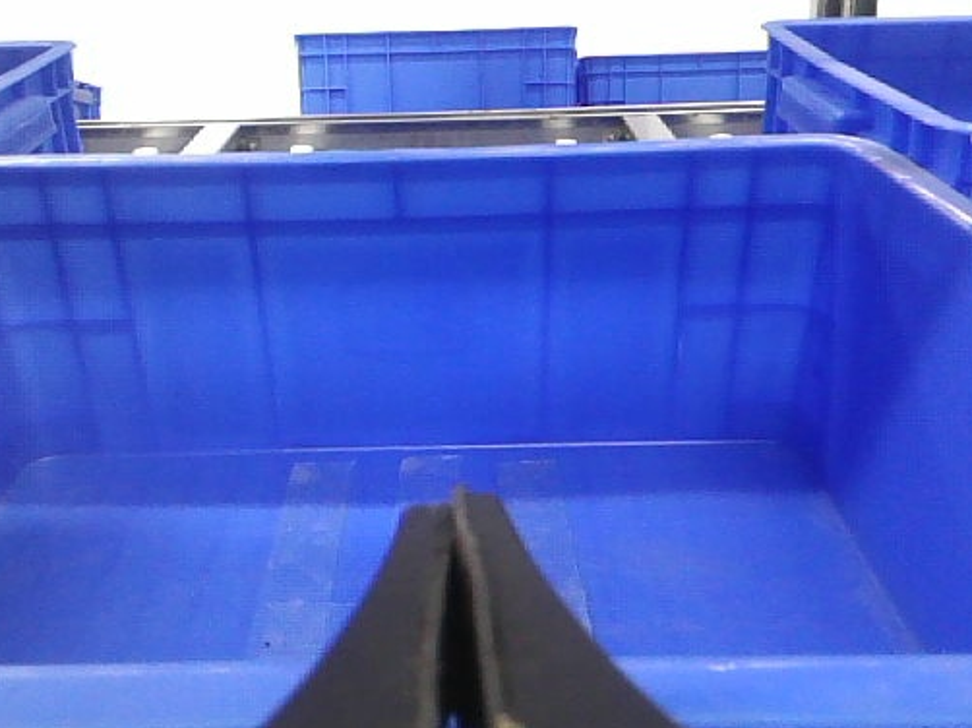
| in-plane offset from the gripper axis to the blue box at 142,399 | Left: 0.147 meters and down: 0.134 meters |
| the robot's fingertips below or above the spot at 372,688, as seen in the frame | Above |
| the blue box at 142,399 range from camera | 0.470 meters |
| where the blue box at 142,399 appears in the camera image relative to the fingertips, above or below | Above |
